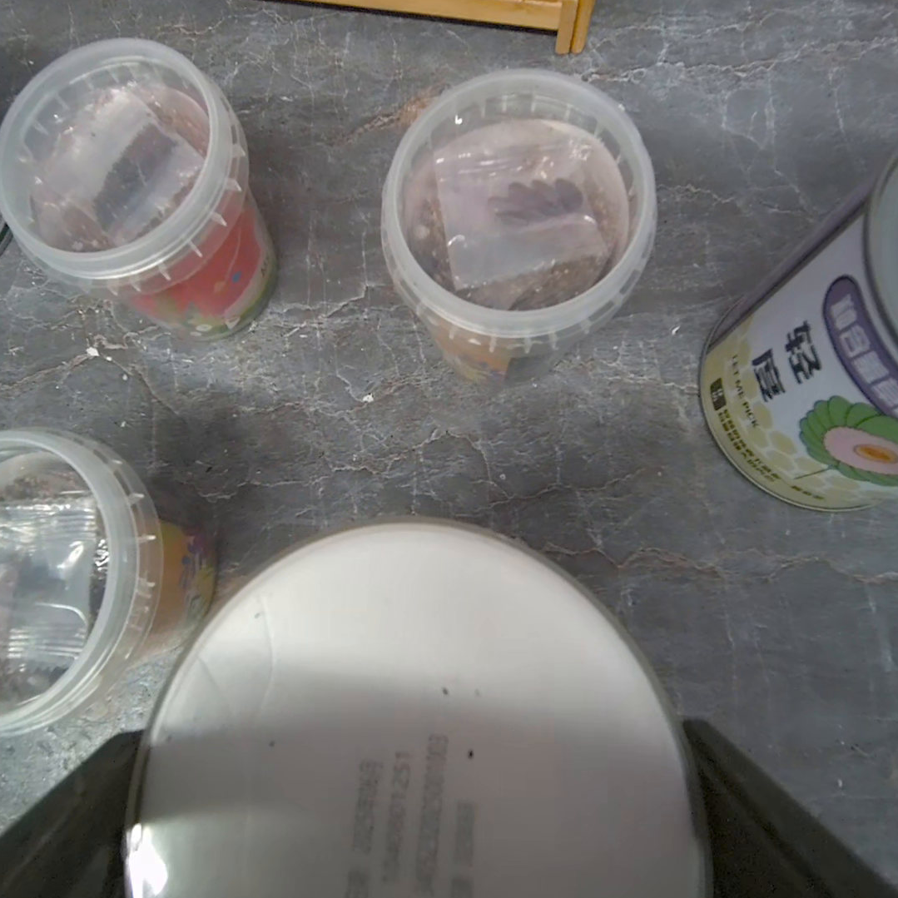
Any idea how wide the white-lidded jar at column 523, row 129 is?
My estimate is 7.0 cm.
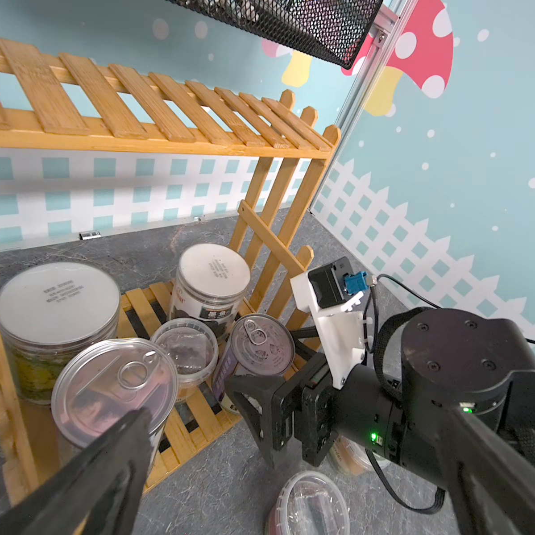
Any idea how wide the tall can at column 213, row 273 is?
My estimate is 7.6 cm.
